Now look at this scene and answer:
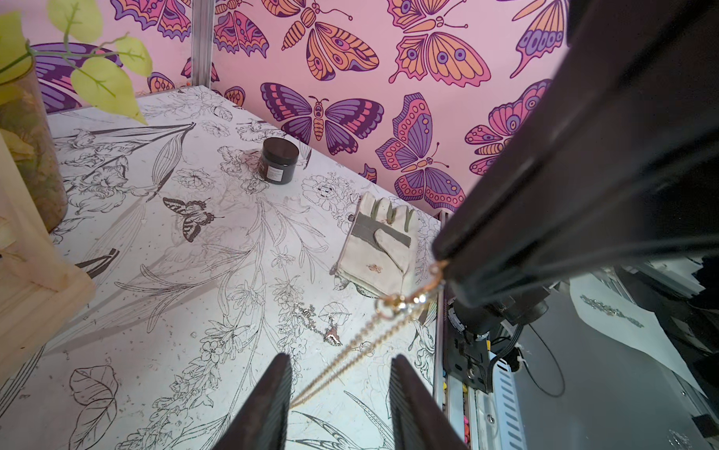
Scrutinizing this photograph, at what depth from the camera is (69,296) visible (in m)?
0.242

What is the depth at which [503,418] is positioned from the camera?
371 millimetres

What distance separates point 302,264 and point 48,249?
267mm

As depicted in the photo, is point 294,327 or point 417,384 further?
point 294,327

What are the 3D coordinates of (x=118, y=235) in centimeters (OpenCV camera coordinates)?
(-30.4, 1.2, 31.3)

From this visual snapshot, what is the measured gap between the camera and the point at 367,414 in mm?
302

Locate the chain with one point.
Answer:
[346, 355]

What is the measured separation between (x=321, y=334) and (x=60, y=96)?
58.3 centimetres

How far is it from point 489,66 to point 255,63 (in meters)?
0.535

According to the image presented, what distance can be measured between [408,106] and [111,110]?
52.2 centimetres

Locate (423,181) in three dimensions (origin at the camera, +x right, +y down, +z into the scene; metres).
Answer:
(0.159, -0.103, 0.680)

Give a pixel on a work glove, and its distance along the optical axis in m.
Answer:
(382, 241), 0.511 m

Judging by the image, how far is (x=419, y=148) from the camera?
25.12 inches

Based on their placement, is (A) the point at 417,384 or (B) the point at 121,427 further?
(B) the point at 121,427

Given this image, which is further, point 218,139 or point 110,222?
point 218,139

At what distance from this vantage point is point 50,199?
26.7cm

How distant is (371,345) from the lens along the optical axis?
343 mm

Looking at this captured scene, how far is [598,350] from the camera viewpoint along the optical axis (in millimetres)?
562

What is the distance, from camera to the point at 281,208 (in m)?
0.470
